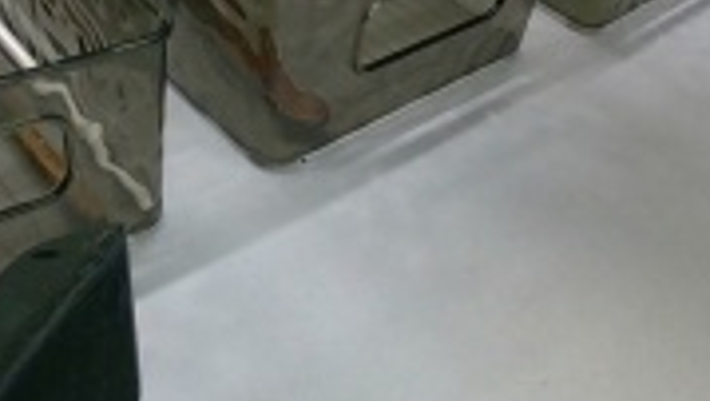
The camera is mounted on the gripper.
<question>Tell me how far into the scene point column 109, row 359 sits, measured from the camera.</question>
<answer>Roughly 9.0 centimeters from the viewpoint.</answer>
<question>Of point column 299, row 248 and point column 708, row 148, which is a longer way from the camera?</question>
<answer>Point column 708, row 148, by depth.</answer>
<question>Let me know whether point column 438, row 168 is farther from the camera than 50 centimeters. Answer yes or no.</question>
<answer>No.</answer>
